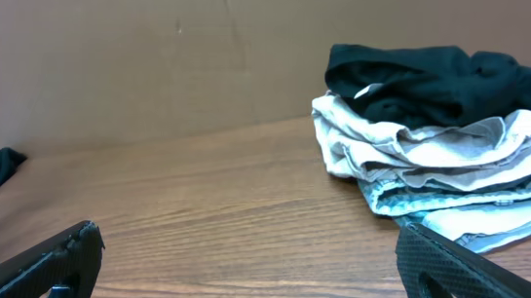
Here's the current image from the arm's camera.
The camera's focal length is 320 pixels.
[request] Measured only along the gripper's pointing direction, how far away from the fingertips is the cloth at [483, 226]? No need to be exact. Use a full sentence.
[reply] The fingertips would draw level with the cloth at [483, 226] after a forward move of 14cm.
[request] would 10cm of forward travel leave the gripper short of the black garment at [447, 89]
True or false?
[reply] True
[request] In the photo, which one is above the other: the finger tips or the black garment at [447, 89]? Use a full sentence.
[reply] In the photo, the black garment at [447, 89] is above the finger tips.
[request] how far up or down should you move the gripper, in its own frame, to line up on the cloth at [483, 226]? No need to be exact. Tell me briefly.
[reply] Shift 13cm down.
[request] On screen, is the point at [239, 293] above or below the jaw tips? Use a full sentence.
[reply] The point at [239, 293] appears below the jaw tips in the frame.
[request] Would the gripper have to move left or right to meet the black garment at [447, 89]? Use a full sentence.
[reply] Compared with the jaws, the black garment at [447, 89] is off to the right.
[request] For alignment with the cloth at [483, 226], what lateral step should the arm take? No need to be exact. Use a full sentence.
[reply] The off-center distance of the cloth at [483, 226] from the gripper centerline is 21cm to the right.
